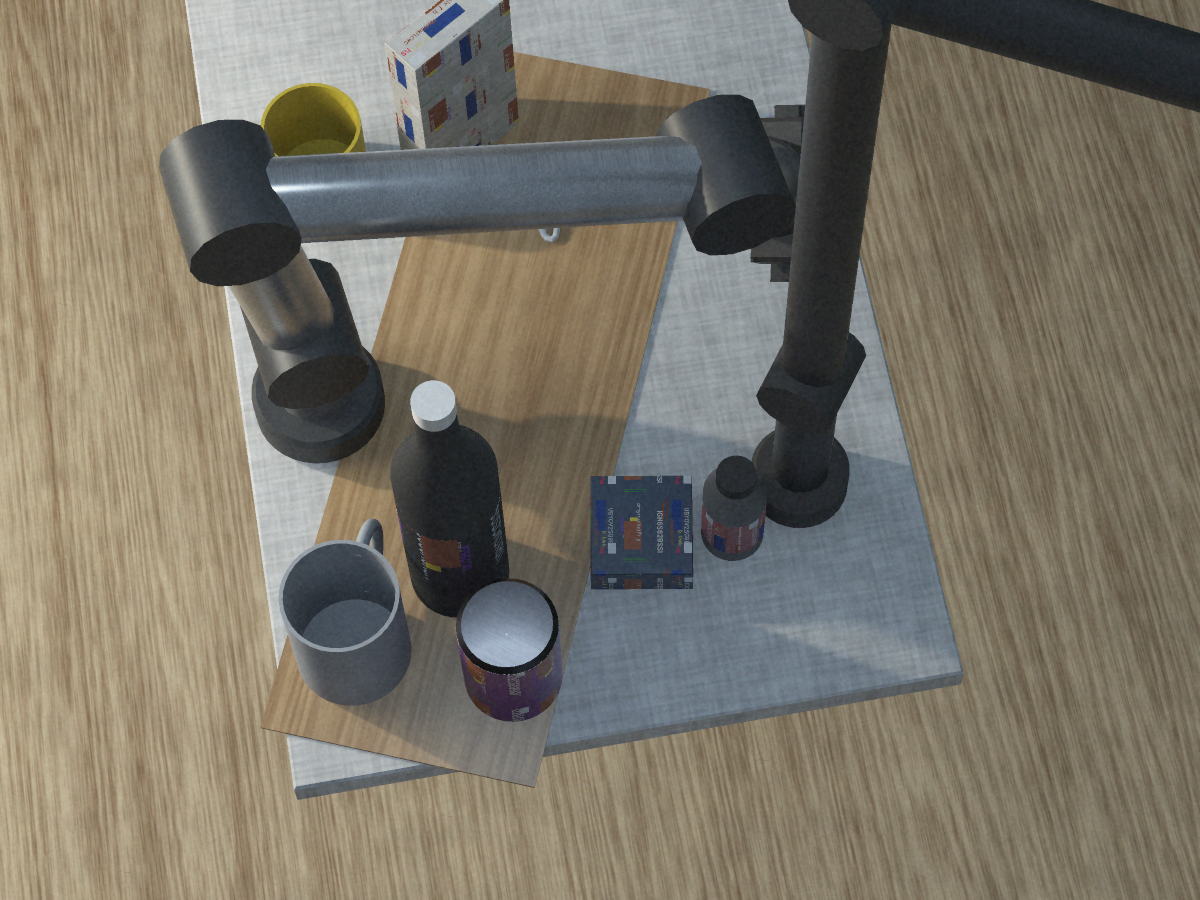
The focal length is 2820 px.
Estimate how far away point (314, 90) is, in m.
2.254
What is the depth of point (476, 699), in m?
2.093
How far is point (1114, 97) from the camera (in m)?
3.289
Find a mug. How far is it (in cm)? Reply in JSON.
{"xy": [346, 614], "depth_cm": 214.3}
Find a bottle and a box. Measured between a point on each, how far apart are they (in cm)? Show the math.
Bottle: at (733, 509), depth ≈ 208.8 cm
Box: at (641, 532), depth ≈ 214.0 cm
Difference in the image plane ≈ 7.0 cm
Depth difference = 214.0 - 208.8 = 5.2 cm
Distance = √(difference in the image plane² + depth difference²) = √(7.0² + 5.2²) = 8.7 cm
